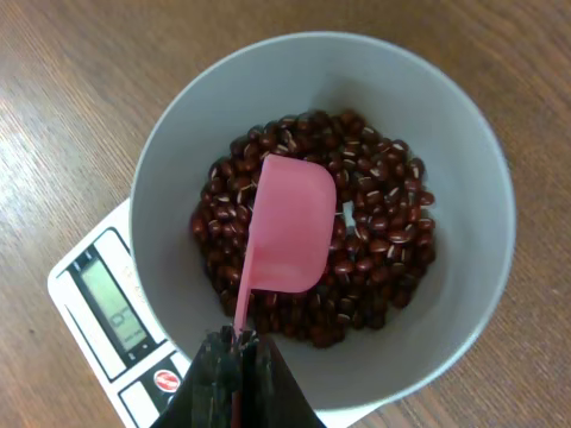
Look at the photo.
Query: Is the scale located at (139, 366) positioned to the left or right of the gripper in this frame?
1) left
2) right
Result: 1) left
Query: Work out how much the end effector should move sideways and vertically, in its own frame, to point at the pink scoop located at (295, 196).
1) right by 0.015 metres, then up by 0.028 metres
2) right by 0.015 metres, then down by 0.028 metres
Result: 1) right by 0.015 metres, then up by 0.028 metres
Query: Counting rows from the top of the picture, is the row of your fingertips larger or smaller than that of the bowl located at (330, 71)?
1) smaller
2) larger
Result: 2) larger
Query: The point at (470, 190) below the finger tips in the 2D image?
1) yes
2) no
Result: 2) no
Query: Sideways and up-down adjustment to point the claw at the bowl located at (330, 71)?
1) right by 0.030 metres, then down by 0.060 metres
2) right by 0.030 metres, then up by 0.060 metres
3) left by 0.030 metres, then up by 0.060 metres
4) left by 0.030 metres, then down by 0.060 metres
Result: 2) right by 0.030 metres, then up by 0.060 metres
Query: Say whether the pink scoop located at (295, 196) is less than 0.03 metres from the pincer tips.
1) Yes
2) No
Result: 2) No
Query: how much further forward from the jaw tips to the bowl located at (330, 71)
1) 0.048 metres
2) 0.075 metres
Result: 2) 0.075 metres
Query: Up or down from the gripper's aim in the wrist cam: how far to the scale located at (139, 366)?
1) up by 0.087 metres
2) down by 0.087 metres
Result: 2) down by 0.087 metres
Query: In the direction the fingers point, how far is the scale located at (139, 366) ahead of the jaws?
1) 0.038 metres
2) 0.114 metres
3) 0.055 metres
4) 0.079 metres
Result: 4) 0.079 metres
